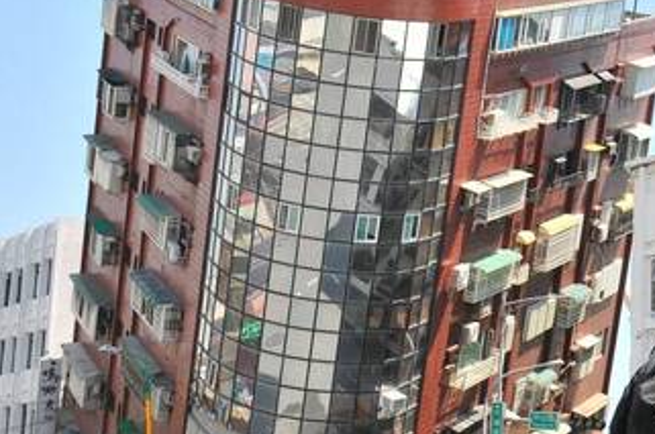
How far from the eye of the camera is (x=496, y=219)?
214 feet

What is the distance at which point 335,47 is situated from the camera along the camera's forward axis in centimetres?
5853

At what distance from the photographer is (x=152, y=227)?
68.2 meters

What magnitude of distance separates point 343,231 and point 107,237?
16.6 metres

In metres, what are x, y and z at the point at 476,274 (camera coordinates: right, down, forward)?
(5.17, 1.98, 63.17)

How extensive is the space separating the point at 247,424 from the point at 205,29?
1363 centimetres

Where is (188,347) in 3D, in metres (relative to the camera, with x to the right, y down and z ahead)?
(-4.77, 4.48, 63.15)

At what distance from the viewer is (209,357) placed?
62545mm

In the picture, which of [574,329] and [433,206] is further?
[574,329]

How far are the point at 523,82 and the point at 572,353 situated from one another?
54.0 ft

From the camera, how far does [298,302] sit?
199 ft

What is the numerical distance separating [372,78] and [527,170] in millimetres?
11845

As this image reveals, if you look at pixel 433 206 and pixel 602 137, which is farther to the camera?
pixel 602 137

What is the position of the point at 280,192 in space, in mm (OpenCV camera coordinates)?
(-1546, -813, 60268)

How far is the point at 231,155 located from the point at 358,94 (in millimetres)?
5067

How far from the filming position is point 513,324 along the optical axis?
6893 centimetres

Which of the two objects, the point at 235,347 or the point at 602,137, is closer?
the point at 235,347

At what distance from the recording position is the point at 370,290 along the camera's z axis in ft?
201

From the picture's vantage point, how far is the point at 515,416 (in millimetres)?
65131

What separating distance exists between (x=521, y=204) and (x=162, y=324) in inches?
533

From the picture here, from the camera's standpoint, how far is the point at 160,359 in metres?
66.6
